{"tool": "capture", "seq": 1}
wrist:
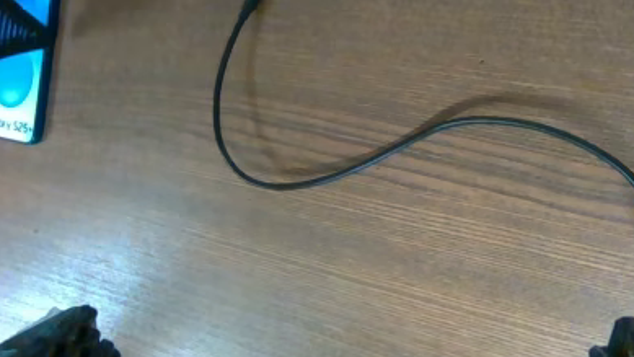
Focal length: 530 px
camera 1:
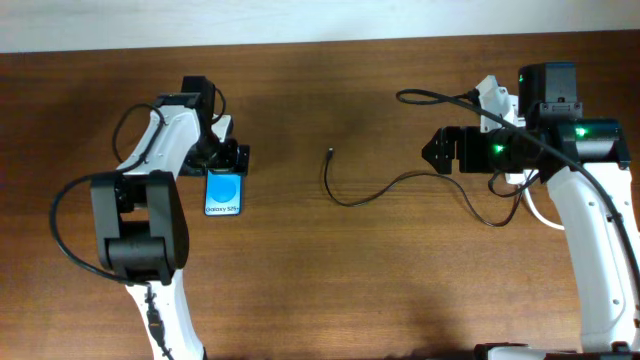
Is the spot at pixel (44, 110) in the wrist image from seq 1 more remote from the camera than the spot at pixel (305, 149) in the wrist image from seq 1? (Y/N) Y
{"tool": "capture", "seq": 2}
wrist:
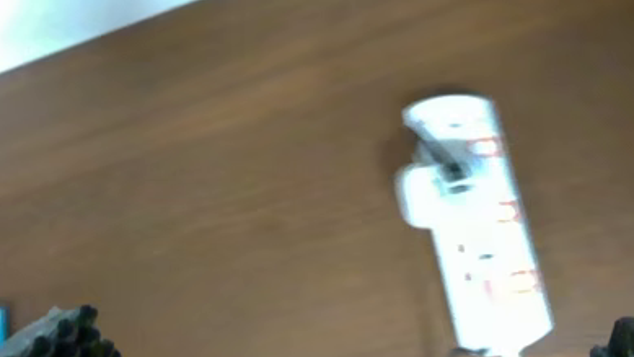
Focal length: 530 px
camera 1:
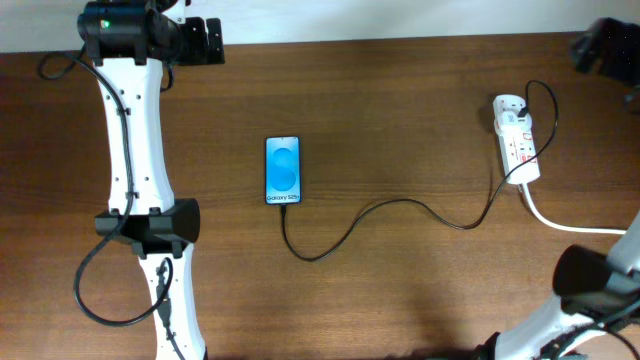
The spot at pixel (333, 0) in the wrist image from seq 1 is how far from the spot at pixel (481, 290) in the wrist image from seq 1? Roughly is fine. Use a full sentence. The spot at pixel (333, 0) in the wrist image from seq 1 lies at a distance from the spot at pixel (481, 290) in the wrist image from seq 1 of about 21 cm.
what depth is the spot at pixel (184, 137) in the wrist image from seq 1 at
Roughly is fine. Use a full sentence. The distance from the camera to the spot at pixel (184, 137) in the wrist image from seq 1 comes out to 40 cm.
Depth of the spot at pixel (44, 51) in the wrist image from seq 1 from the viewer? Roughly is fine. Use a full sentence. The spot at pixel (44, 51) in the wrist image from seq 1 sits 45 cm from the camera.
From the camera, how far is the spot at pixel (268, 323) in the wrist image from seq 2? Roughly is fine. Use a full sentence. The spot at pixel (268, 323) in the wrist image from seq 2 sits 48 cm from the camera.
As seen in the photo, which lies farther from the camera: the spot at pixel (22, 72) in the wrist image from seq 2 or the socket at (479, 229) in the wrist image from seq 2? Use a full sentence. Looking at the spot at pixel (22, 72) in the wrist image from seq 2 and the socket at (479, 229) in the wrist image from seq 2, the one further back is the spot at pixel (22, 72) in the wrist image from seq 2.
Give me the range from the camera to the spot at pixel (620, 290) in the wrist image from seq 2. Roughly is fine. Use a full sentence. The distance between the lens and the spot at pixel (620, 290) in the wrist image from seq 2 is 40 cm.
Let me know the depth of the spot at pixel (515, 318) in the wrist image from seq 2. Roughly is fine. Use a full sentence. The camera is separated from the spot at pixel (515, 318) in the wrist image from seq 2 by 40 cm.
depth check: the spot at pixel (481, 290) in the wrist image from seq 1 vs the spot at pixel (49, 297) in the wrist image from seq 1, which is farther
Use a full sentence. Between the spot at pixel (481, 290) in the wrist image from seq 1 and the spot at pixel (49, 297) in the wrist image from seq 1, the greater distance from the camera belongs to the spot at pixel (49, 297) in the wrist image from seq 1.
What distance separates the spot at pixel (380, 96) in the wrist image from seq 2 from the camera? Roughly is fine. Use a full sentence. The camera depth at the spot at pixel (380, 96) in the wrist image from seq 2 is 49 cm.
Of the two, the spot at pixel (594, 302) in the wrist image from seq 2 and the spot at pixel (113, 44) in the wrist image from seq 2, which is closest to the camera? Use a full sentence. Of the two, the spot at pixel (594, 302) in the wrist image from seq 2 and the spot at pixel (113, 44) in the wrist image from seq 2, the one nearest the camera is the spot at pixel (594, 302) in the wrist image from seq 2.
